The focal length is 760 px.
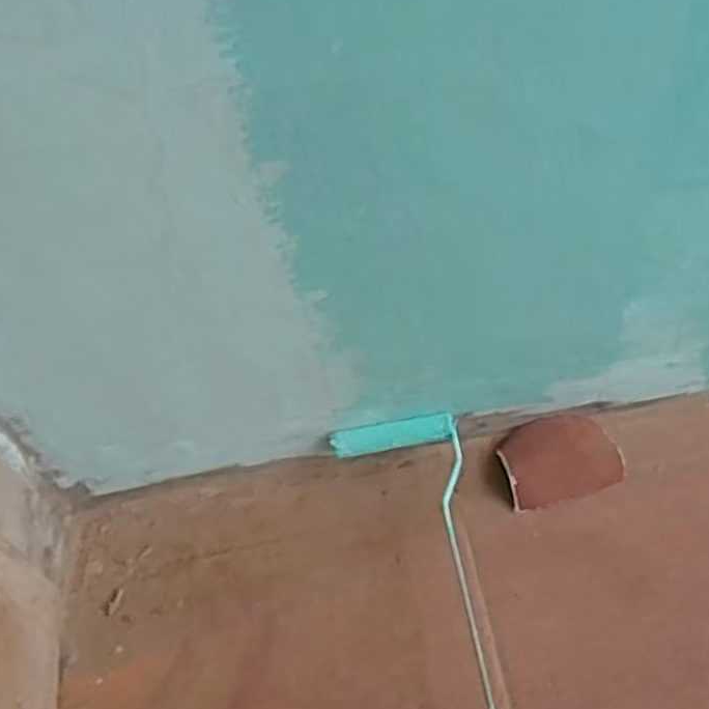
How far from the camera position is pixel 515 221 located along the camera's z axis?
554mm

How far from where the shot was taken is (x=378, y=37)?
459mm

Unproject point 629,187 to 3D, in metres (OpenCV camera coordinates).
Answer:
(0.202, -0.119, 0.538)

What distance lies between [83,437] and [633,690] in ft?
1.620

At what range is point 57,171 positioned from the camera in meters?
0.512

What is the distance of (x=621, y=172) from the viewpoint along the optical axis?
20.81 inches

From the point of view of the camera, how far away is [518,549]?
649 millimetres

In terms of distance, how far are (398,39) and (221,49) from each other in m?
0.097

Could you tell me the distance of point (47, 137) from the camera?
49.6 cm

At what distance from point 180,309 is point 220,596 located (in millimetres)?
248

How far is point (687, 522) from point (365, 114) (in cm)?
44.7

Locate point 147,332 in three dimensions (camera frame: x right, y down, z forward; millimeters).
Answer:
(-144, -11, 613)

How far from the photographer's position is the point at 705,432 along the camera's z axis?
2.297ft

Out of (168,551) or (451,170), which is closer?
(451,170)

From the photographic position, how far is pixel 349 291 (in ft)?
1.940

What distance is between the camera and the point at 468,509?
0.690m

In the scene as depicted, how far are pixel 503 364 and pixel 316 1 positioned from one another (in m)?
0.329

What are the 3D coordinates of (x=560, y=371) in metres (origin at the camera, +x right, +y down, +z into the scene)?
(0.192, 0.017, 0.674)
